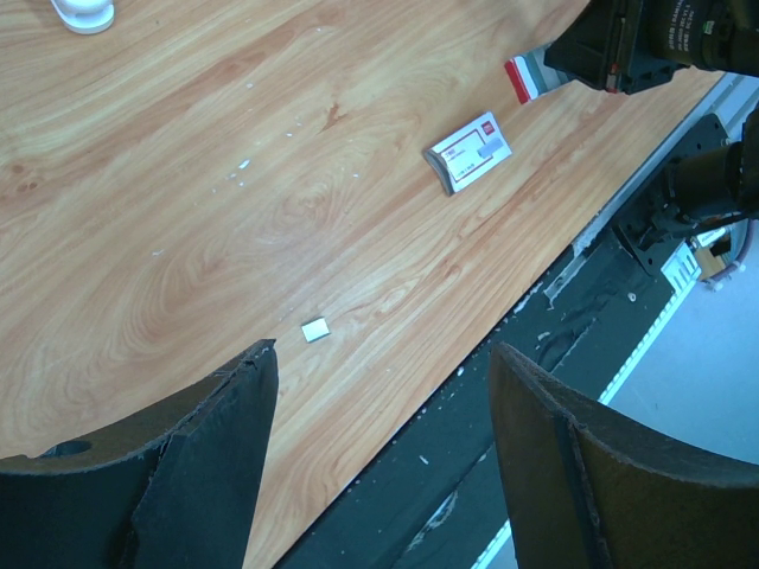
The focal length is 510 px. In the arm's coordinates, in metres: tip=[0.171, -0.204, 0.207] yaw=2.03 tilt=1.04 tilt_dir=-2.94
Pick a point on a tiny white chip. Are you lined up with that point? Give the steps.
Tiny white chip: pixel (316, 328)
Where the gripper would land, going straight down: (259, 343)
Offset right in the picture ≈ 0.038 m
Offset up in the picture ≈ 0.010 m
Picture right, in the arm's axes = (cos(yaw), sin(yaw)) = (cos(2.03), sin(2.03)) = (-0.443, 0.896)
Picture up, in the arm's axes = (-sin(yaw), cos(yaw)) = (-0.896, -0.443)
Move = offset right * picture right + offset up * picture up = 0.038 * (-0.443, 0.896) + 0.010 * (-0.896, -0.443) = (-0.026, 0.030) m
New position = tip + move = (0.171, -0.204) + (-0.026, 0.030) = (0.145, -0.174) m
Length of the move = sqrt((-0.026)^2 + 0.030^2) = 0.040 m
Lined up (within 0.02 m)? 0.040 >= 0.02, so no
